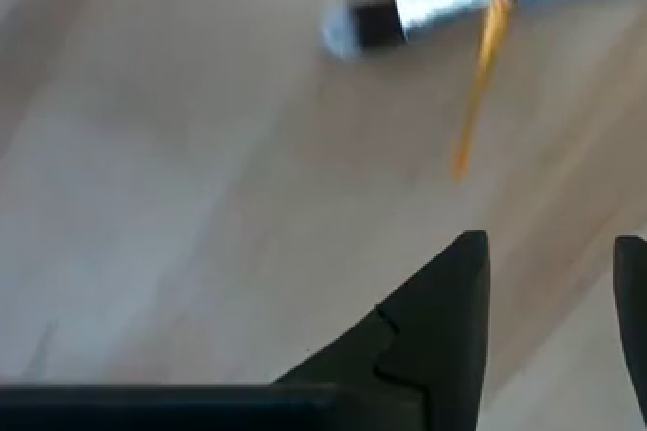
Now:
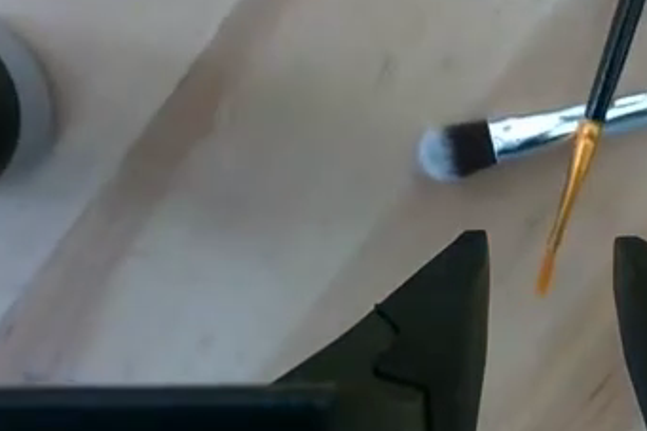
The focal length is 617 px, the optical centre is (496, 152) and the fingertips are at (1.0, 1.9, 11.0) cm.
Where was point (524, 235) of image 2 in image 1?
[439, 114]
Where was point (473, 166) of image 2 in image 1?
[380, 46]
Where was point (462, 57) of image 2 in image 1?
out of view
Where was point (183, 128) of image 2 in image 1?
[55, 6]
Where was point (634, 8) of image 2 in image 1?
out of view
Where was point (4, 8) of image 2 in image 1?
out of view
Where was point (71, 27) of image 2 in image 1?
out of view
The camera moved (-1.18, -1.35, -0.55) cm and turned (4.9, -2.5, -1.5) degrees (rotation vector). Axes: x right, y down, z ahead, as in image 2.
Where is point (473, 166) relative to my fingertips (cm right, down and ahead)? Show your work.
Match in image 1: (380, 46)
Lens distortion: small
Without the rotation = (380, 46) rotated by (-4.9, 2.5, 1.5) degrees = (411, 98)
Parallax in y = 98 - 166 = -68 px
Pixels from centre = 98 - 152 = -54 px
Depth = (focal length * move down - pixels from centre * move ahead) / parallax = (617 * (-1.35) - (-54) * (-0.55)) / (-68) = (-832.95 - 29.7) / (-68) = -862.65 / (-68) = 12.7 cm
Right of the camera = (x - centre x) * depth / focal length = (473 - 496) * 12.7 / 617 = -0.5 cm
Down from the camera = (y - centre y) * depth / focal length = (166 - 152) * 12.7 / 617 = 0.3 cm
From the fingertips = (right, down, depth) - fingertips = (-0.5, 0.3, 12.7) - (1.0, 1.9, 11.0) = (-1.5, -1.6, 1.7) cm
Would closing now pinch that exact spot? no
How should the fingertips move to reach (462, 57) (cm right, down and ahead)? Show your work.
Match in image 1: out of view, so can't triangulate
Depth: about 12.0 cm
Right of the camera = (x - centre x) * depth / focal length = (462 - 496) * 12.0 / 617 = -0.7 cm
Down from the camera = (y - centre y) * depth / focal length = (57 - 152) * 12.0 / 617 = -1.8 cm
From the fingertips = (right, down, depth) - fingertips = (-0.7, -1.8, 12.0) - (1.0, 1.9, 11.0) = (-1.7, -3.7, 1.0) cm
Would closing now pinch that exact spot? no
